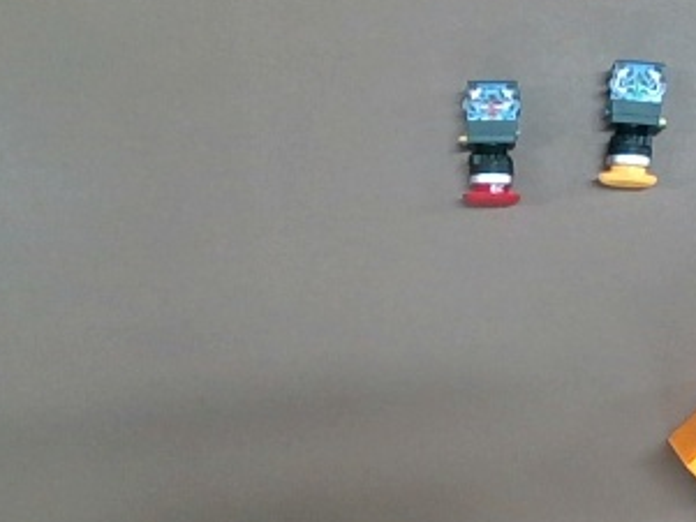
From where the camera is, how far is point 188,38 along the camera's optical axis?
2.122 ft

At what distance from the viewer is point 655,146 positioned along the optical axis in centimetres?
59.3

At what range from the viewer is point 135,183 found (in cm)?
65.9

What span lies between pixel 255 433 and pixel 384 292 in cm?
14.0

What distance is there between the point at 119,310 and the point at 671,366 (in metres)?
0.39

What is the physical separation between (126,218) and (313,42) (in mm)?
178

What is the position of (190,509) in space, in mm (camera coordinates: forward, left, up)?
(666, 115, -183)

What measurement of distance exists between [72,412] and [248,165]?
8.71 inches

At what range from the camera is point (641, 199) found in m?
0.60

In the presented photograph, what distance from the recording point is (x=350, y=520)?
64.5 cm

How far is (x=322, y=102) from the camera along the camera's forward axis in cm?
63.3

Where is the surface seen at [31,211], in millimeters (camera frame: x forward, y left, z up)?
(674, 217, 32)

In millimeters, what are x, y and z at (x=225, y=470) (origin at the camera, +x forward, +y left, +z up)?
(660, 88, -153)

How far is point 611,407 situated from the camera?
0.61 meters

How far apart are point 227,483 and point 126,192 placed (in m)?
0.22

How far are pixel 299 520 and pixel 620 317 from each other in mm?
276

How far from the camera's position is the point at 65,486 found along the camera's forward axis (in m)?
0.68

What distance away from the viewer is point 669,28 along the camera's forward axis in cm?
58.8
